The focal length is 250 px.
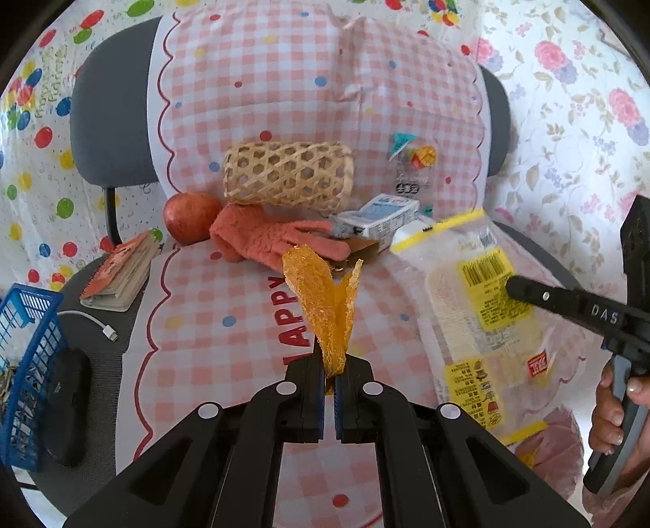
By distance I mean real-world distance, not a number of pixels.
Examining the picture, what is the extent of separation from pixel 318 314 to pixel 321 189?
181mm

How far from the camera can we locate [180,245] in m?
0.276

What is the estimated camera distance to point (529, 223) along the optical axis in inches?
21.32

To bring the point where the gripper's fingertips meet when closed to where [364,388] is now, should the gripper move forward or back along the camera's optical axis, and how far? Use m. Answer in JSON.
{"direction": "back", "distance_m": 0.052}

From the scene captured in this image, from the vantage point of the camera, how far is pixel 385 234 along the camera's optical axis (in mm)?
277

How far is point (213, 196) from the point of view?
0.295 meters

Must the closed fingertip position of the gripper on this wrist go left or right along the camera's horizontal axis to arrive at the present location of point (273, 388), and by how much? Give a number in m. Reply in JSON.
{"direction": "left", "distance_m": 0.017}

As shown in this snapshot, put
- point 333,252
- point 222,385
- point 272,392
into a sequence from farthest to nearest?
point 333,252 > point 222,385 > point 272,392

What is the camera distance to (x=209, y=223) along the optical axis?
0.281 meters

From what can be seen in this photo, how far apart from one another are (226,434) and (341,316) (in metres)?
0.065

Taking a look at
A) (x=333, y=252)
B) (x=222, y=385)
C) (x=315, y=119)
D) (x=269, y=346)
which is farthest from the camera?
(x=315, y=119)

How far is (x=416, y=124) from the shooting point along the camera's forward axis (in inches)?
12.67

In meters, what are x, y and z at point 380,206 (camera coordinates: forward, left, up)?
(0.315, -0.070, 0.093)

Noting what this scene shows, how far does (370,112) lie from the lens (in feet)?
0.955

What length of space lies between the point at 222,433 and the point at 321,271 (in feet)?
0.255

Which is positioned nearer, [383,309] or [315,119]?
[383,309]

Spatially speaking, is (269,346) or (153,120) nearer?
(269,346)

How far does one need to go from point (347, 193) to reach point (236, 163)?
0.119m

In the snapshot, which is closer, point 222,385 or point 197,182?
point 222,385

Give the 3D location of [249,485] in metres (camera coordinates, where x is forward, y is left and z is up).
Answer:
(0.039, 0.017, -0.046)

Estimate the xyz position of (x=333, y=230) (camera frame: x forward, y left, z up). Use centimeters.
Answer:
(24.5, -0.6, 4.6)

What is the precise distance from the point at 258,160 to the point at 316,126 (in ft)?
0.344

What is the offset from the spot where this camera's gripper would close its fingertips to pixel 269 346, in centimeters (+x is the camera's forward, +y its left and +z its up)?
(4.9, 4.3, -1.7)

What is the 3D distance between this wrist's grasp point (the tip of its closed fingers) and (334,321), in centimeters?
3.5

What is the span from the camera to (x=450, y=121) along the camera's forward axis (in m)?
0.335

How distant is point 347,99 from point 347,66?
0.166 feet

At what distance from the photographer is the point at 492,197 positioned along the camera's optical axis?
0.636 m
